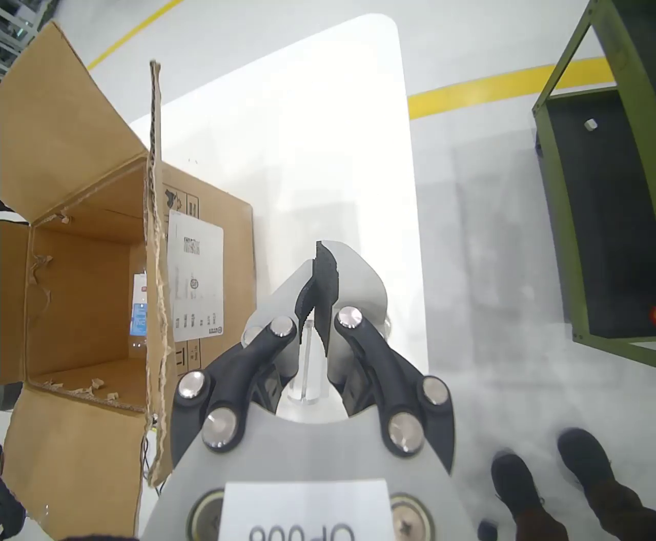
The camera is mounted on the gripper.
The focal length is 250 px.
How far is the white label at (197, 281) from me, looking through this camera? approximately 26.2 cm
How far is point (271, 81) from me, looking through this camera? approximately 37.7 cm
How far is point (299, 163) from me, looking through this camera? approximately 34.6 cm
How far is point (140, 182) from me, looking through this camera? approximately 26.8 cm
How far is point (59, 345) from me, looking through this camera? approximately 35.4 cm
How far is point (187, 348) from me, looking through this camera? approximately 23.8 cm
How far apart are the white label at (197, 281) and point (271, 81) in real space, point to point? approximately 32.9 cm
